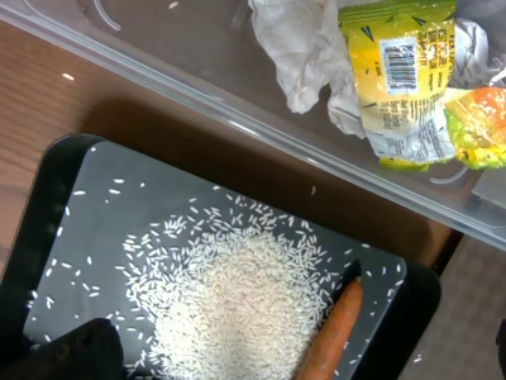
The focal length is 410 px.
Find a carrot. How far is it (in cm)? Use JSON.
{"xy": [316, 371], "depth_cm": 31.2}
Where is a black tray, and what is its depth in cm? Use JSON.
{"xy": [85, 160], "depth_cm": 26.6}
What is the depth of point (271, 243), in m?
0.301
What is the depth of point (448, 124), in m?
0.262
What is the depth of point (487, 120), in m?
0.253
